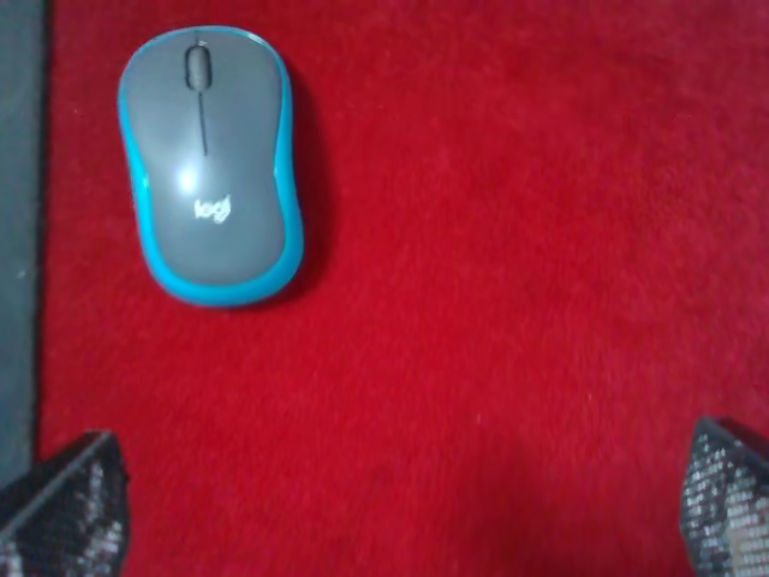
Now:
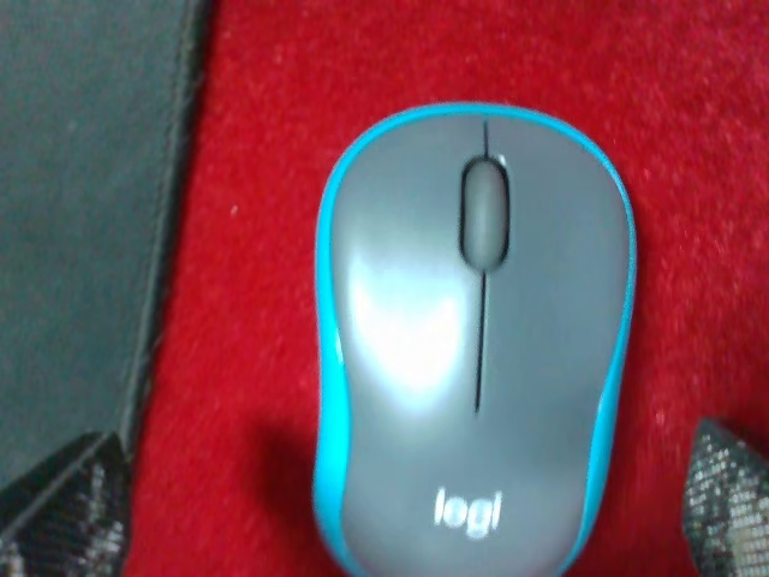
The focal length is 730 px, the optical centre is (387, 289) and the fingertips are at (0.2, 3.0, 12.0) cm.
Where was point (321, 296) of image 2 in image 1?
[126, 135]
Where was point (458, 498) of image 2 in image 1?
[207, 203]
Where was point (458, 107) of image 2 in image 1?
[183, 30]
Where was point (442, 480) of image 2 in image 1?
[196, 195]
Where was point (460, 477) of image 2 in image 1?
[206, 191]
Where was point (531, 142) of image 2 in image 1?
[221, 37]
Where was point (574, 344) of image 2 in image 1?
[253, 120]
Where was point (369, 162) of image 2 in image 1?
[140, 62]
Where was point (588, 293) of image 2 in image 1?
[256, 98]
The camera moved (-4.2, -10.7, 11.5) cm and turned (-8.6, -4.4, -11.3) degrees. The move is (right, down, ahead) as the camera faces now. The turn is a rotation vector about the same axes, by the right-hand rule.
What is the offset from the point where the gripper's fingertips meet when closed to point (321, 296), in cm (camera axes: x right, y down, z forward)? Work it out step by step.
In image 1: (126, 135)
Lens distortion: small
With the camera's turn undone = (126, 135) rotated by (8.6, 4.4, 11.3) degrees = (223, -23)
Parallax in y = -23 - 296 = -319 px
Pixels from centre = -23 - 289 = -312 px
Depth = (focal length * move down - pixels from centre * move ahead) / parallax = (730 * (-10.7) - (-312) * 11.5) / (-319) = (-7811 - (-3588)) / (-319) = -4223 / (-319) = 13.2 cm
Right of the camera = (x - centre x) * depth / focal length = (321 - 387) * 13.2 / 730 = -1.2 cm
Down from the camera = (y - centre y) * depth / focal length = (296 - 289) * 13.2 / 730 = 0.1 cm
From the fingertips = (right, down, depth) - fingertips = (-1.2, 0.1, 13.2) - (0.2, 3.0, 12.0) = (-1.4, -2.9, 1.2) cm
Between the fingers? no
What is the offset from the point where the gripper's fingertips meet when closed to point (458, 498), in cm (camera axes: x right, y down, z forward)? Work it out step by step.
In image 1: (207, 203)
Lens distortion: small
With the camera's turn undone = (207, 203) rotated by (8.6, 4.4, 11.3) degrees = (292, 63)
Parallax in y = 63 - 498 = -435 px
Pixels from centre = 63 - 289 = -226 px
Depth = (focal length * move down - pixels from centre * move ahead) / parallax = (730 * (-10.7) - (-226) * 11.5) / (-435) = (-7811 - (-2599)) / (-435) = -5212 / (-435) = 12.0 cm
Right of the camera = (x - centre x) * depth / focal length = (458 - 387) * 12.0 / 730 = 1.2 cm
Down from the camera = (y - centre y) * depth / focal length = (498 - 289) * 12.0 / 730 = 3.4 cm
From the fingertips = (right, down, depth) - fingertips = (1.2, 3.4, 12.0) - (0.2, 3.0, 12.0) = (1.0, 0.4, 0.0) cm
Between the fingers? yes
